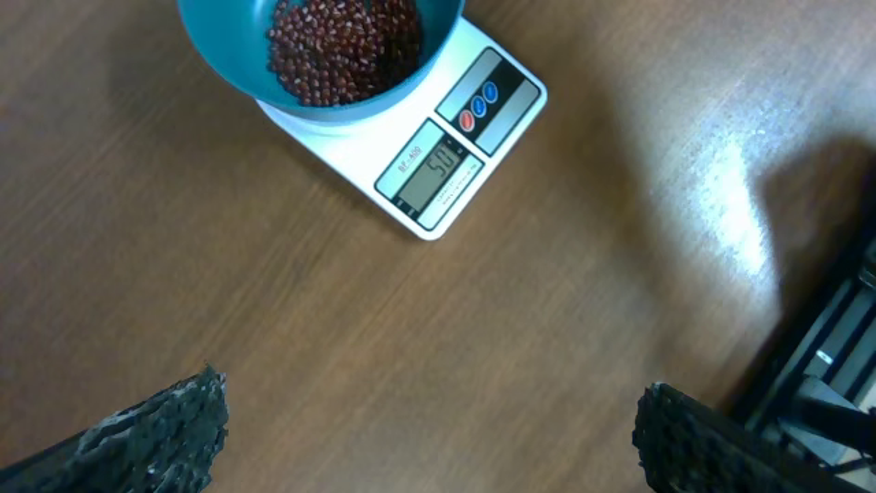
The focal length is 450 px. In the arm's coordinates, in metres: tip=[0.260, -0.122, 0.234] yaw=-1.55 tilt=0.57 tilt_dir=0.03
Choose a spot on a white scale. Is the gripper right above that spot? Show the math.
White scale: pixel (418, 155)
Where the gripper would land: (437, 329)
Offset right in the image ≈ -0.016 m
Offset up in the image ≈ 0.128 m
Image right, in the arm's axes = (cos(yaw), sin(yaw)) = (cos(-1.55), sin(-1.55)) = (0.021, -1.000)
Image up, in the arm's axes = (-sin(yaw), cos(yaw)) = (1.000, 0.021)
Move = offset right × image right + offset up × image up = -0.016 × (0.021, -1.000) + 0.128 × (1.000, 0.021) = (0.128, 0.019) m
New position = tip + move = (0.260, -0.122) + (0.128, 0.019) = (0.388, -0.103) m
Distance to move = √(0.128² + 0.019²) = 0.129 m
Lined up (within 0.02 m)? 0.129 ≥ 0.02, so no
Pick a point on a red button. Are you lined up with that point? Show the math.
Red button: pixel (467, 118)
Where the gripper would land: (437, 329)
Offset right in the image ≈ 0.020 m
Offset up in the image ≈ 0.158 m
Image right, in the arm's axes = (cos(yaw), sin(yaw)) = (cos(-1.55), sin(-1.55)) = (0.021, -1.000)
Image up, in the arm's axes = (-sin(yaw), cos(yaw)) = (1.000, 0.021)
Move = offset right × image right + offset up × image up = 0.020 × (0.021, -1.000) + 0.158 × (1.000, 0.021) = (0.158, -0.017) m
New position = tip + move = (0.260, -0.122) + (0.158, -0.017) = (0.418, -0.139) m
Distance to move = √(0.158² + (-0.017)²) = 0.159 m
Lined up (within 0.02 m)? 0.159 ≥ 0.02, so no
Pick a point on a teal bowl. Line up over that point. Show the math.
Teal bowl: pixel (226, 25)
Where the gripper would land: (437, 329)
Offset right in the image ≈ -0.138 m
Offset up in the image ≈ 0.195 m
Image right, in the arm's axes = (cos(yaw), sin(yaw)) = (cos(-1.55), sin(-1.55)) = (0.021, -1.000)
Image up, in the arm's axes = (-sin(yaw), cos(yaw)) = (1.000, 0.021)
Move = offset right × image right + offset up × image up = -0.138 × (0.021, -1.000) + 0.195 × (1.000, 0.021) = (0.192, 0.142) m
New position = tip + move = (0.260, -0.122) + (0.192, 0.142) = (0.452, 0.020) m
Distance to move = √(0.192² + 0.142²) = 0.239 m
Already lined up (within 0.02 m)? 0.239 ≥ 0.02, so no
